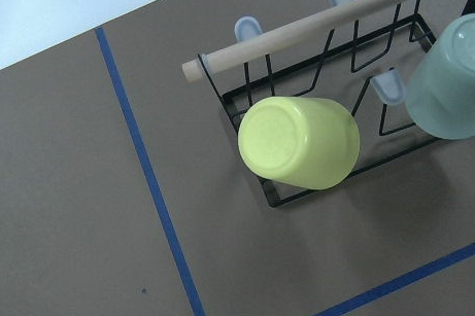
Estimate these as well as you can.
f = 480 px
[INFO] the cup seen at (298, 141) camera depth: 32.6 cm.
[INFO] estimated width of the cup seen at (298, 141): 6.6 cm.
